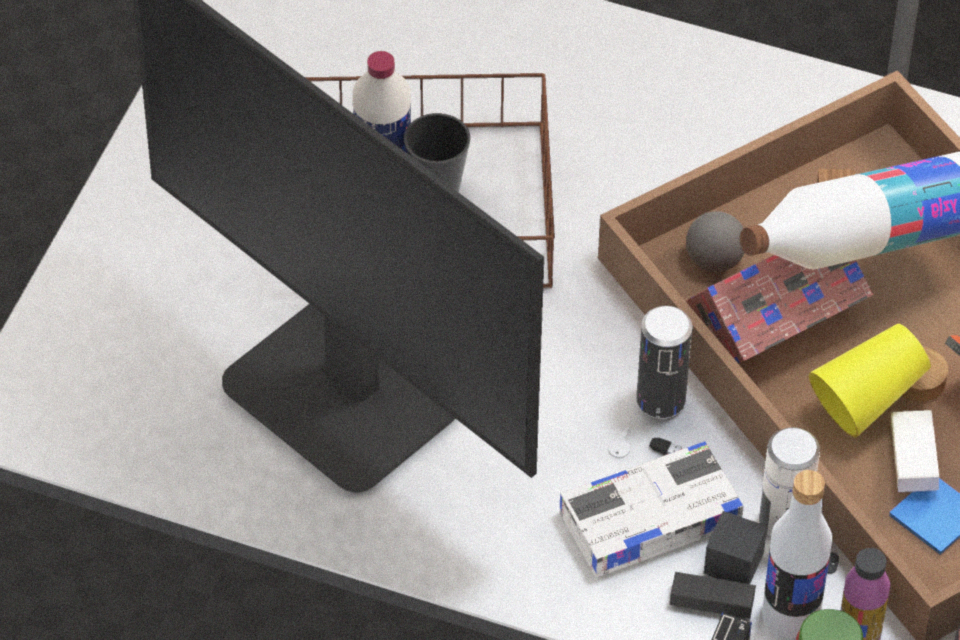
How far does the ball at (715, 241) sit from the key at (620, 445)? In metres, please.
0.26
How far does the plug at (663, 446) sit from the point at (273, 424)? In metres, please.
0.41
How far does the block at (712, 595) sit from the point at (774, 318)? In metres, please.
0.33
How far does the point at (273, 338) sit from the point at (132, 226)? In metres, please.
0.23
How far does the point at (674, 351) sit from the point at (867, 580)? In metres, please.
0.34
